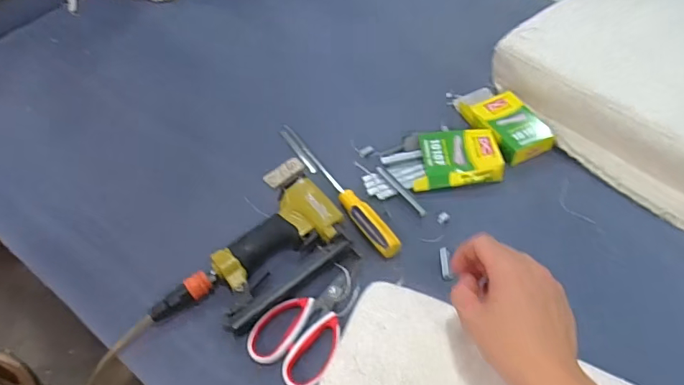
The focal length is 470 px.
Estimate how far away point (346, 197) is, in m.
0.663
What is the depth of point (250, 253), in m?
0.564
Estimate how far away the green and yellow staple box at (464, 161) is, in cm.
69.3
